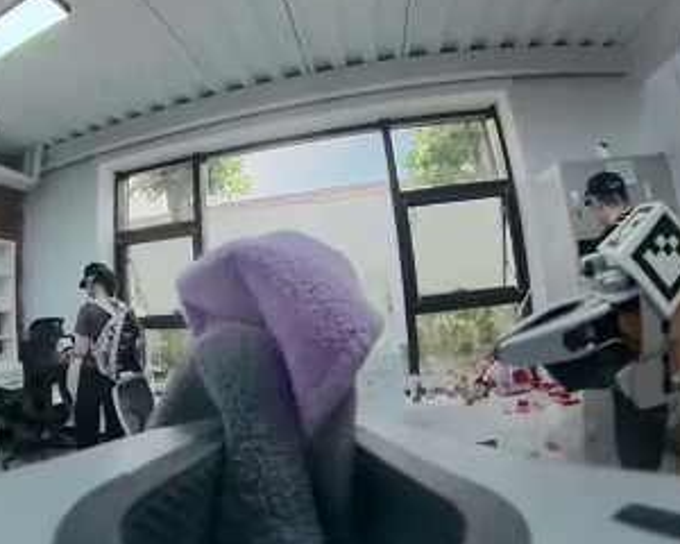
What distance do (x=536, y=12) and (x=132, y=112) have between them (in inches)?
128.29

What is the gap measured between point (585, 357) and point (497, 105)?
2.88 m

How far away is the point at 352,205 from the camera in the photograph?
9.053 feet

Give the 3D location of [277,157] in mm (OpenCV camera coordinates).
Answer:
(-528, -1001, 2824)

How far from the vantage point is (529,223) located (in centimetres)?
244.4

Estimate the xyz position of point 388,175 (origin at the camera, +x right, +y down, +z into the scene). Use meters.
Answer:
(0.399, -0.762, 2.667)

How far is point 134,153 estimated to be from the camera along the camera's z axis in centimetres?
259.0

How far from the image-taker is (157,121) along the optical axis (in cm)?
246.5

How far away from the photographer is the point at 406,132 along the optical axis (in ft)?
9.00

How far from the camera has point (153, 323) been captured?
2.84 meters

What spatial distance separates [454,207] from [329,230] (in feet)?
3.36

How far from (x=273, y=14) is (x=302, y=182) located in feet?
4.45

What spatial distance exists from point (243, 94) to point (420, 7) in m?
1.46

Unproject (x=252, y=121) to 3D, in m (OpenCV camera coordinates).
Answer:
(-0.680, -1.219, 2.514)

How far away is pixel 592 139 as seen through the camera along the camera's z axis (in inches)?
92.18

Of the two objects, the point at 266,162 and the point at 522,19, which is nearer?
the point at 522,19

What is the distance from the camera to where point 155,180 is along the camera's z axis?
2896 millimetres

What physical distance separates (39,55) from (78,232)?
1.69 metres

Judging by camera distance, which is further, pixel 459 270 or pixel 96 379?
pixel 459 270

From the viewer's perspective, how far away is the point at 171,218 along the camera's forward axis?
2.87 meters
